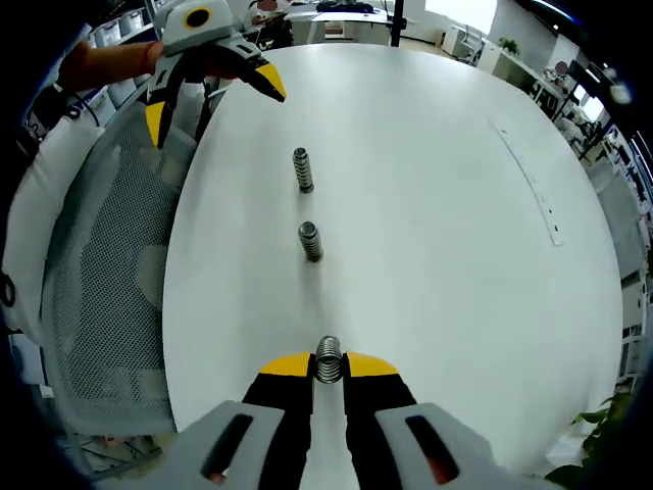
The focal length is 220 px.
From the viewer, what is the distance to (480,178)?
0.801 feet

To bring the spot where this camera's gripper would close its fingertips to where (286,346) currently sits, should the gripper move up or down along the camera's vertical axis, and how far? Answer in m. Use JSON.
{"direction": "down", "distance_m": 0.024}

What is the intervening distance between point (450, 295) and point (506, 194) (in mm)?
201

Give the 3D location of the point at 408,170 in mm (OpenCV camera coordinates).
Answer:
(98, -103, 245)

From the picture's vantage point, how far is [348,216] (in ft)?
0.732

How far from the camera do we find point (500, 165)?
25.6cm

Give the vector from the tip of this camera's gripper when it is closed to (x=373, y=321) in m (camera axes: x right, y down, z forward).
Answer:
(0.036, 0.001, 0.062)

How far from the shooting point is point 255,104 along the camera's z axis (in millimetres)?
309

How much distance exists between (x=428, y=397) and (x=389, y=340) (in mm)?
76

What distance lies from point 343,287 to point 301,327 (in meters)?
0.054

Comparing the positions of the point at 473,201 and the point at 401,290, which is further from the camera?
the point at 473,201

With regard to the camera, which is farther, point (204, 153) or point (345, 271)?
point (204, 153)

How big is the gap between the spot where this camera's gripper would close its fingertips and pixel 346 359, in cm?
2.4

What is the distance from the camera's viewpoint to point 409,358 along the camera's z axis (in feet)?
0.571

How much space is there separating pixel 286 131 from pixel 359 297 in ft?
0.822

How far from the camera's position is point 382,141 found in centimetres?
26.3

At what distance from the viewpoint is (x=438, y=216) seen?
0.222m

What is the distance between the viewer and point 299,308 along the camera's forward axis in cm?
19.3

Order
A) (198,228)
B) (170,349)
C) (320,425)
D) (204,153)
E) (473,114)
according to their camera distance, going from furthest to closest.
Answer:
(473,114) > (204,153) > (198,228) > (170,349) > (320,425)

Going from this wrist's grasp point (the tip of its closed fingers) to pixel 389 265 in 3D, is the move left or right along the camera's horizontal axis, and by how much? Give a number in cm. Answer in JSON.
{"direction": "right", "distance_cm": 5.3}

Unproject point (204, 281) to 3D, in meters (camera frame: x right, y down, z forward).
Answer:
(-0.135, 0.030, 0.202)

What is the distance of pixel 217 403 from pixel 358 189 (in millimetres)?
281

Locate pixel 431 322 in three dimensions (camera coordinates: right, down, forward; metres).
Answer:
(0.097, 0.067, 0.185)

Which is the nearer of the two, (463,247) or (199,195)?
(463,247)

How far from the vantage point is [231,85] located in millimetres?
356

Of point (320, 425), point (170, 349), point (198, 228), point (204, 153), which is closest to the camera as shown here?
point (320, 425)

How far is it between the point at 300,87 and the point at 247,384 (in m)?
0.476
